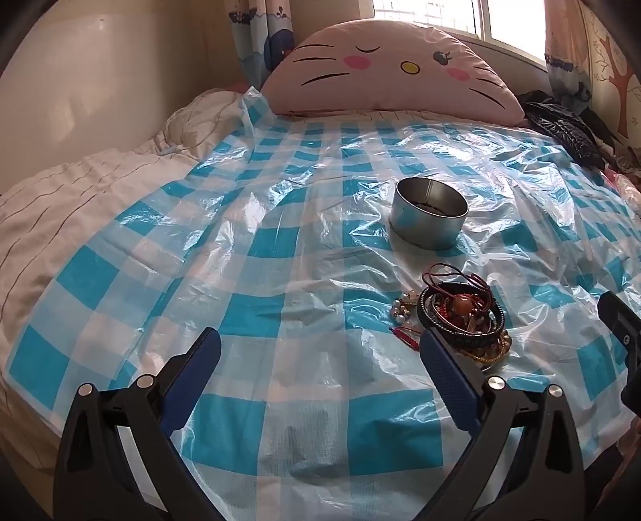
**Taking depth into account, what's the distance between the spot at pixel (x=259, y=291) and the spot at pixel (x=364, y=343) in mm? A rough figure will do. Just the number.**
121

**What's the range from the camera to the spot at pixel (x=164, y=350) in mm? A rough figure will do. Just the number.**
167

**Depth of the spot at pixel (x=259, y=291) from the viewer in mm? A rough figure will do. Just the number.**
243

